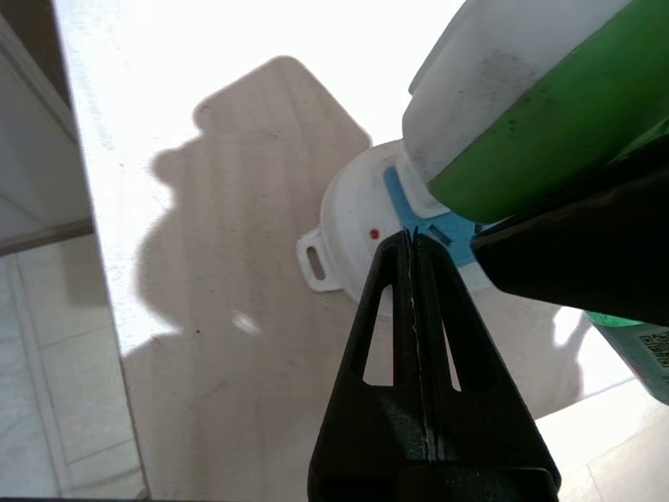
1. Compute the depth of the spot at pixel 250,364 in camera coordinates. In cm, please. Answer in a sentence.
The range from the camera to the spot at pixel 250,364 is 14.7 cm.
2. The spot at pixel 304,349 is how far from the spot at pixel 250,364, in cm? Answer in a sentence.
distance from the spot at pixel 250,364 to the spot at pixel 304,349 is roughly 1.8 cm
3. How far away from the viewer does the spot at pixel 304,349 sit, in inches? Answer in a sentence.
The z-distance from the camera to the spot at pixel 304,349 is 5.9 in.
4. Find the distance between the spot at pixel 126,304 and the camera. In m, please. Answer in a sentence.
Along the camera's viewing axis, the spot at pixel 126,304 is 0.140 m out.
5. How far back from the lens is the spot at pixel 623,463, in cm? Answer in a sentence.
The camera is separated from the spot at pixel 623,463 by 88.4 cm.
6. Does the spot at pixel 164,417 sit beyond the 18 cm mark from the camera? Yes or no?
No
